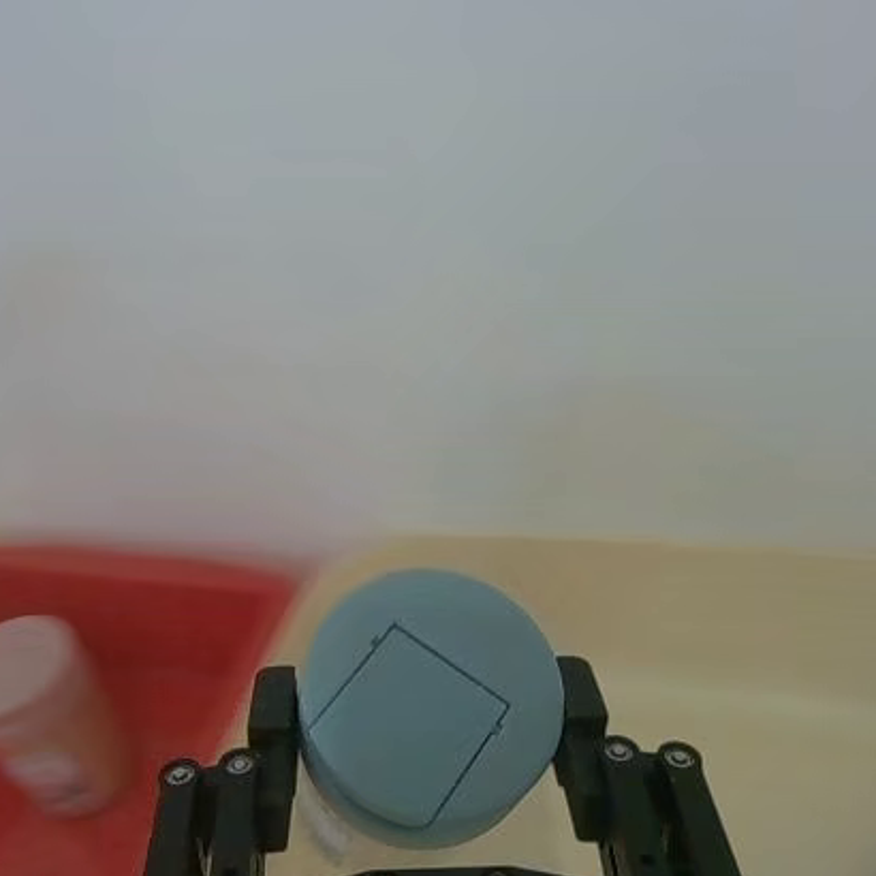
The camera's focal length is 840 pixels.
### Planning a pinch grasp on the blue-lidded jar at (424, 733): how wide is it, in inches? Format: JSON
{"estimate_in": 2.0}

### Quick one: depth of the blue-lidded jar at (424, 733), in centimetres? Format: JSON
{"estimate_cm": 15.2}

